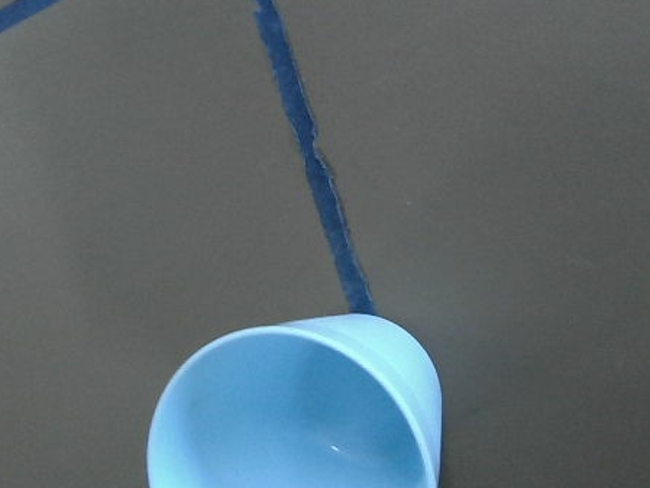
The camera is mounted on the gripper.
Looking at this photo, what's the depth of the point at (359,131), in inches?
approx. 9.5 inches
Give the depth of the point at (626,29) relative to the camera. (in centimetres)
approx. 21.4 centimetres
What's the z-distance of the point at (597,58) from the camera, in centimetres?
approx. 21.7 centimetres
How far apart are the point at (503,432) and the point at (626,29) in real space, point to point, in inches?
approx. 5.5 inches
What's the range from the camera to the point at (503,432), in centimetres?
approx. 23.4 centimetres
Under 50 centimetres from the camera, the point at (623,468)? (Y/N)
Y
